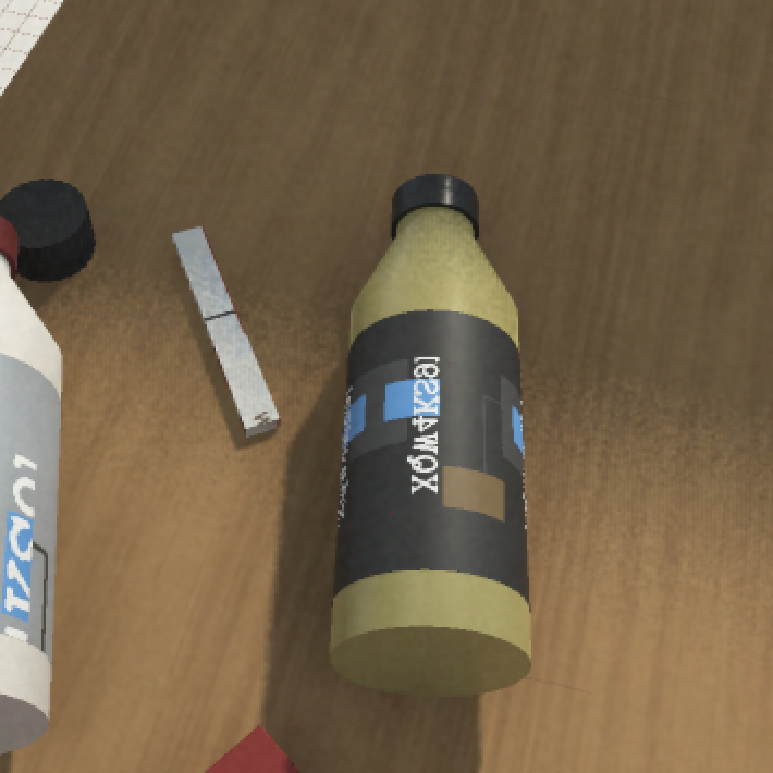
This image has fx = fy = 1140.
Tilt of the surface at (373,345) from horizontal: 47°
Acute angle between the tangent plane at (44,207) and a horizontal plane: 0°
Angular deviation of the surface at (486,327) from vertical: 58°
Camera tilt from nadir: 33°
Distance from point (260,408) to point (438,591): 4.3 inches
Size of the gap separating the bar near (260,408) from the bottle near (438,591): 1.0 inches
